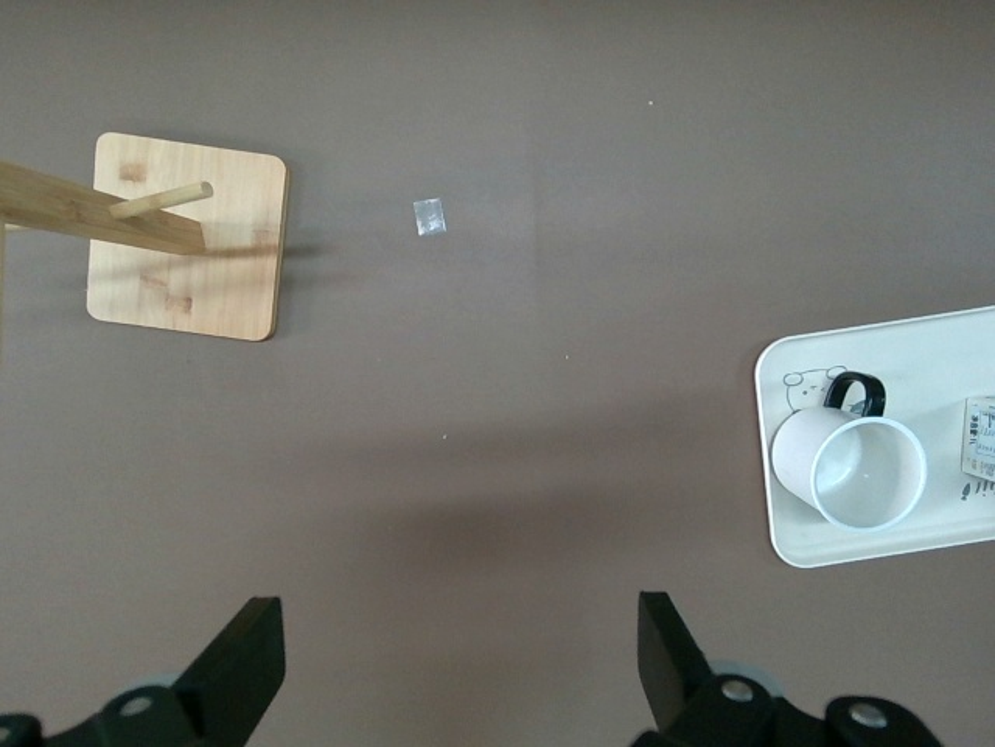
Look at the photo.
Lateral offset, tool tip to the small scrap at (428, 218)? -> 2.2 inches to the left
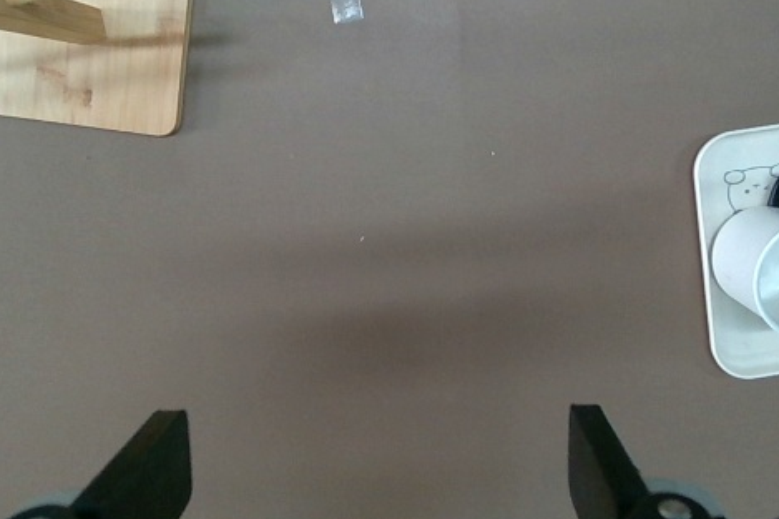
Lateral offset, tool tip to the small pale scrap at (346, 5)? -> 2.1 inches to the left
